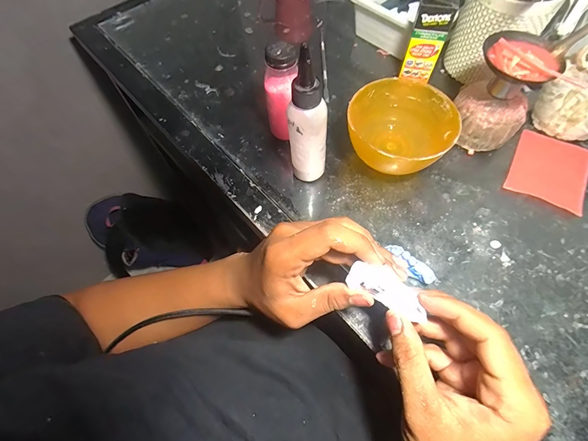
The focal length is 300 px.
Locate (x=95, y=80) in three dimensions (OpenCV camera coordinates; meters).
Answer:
(-0.452, -0.317, 0.690)

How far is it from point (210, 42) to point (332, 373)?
1.603 ft

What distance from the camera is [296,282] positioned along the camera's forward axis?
24.4cm

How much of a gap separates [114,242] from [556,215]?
0.935m

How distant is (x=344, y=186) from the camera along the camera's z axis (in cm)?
34.8

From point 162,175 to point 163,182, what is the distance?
3.1 centimetres

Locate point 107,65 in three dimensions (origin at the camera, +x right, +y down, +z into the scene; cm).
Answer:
(-28.9, -24.0, 47.0)

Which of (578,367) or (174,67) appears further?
(174,67)

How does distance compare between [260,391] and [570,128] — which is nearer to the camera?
[260,391]

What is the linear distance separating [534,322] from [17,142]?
101.6 cm

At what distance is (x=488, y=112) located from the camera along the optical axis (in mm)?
324

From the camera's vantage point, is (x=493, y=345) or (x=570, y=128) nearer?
(x=493, y=345)

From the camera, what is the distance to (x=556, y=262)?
0.980 ft

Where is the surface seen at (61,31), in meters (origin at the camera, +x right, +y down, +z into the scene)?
(-0.504, -0.411, 0.659)

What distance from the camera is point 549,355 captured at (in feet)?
0.862

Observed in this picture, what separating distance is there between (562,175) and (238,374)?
15.77 inches

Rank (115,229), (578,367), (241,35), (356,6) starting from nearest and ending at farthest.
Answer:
(578,367) < (356,6) < (241,35) < (115,229)

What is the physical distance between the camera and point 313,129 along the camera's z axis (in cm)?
28.0

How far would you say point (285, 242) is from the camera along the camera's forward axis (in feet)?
0.747

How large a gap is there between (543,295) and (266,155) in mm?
320

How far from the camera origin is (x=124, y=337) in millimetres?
327

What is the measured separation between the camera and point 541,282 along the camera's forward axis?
29.1cm

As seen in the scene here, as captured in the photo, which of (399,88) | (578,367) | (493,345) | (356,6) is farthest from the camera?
(356,6)
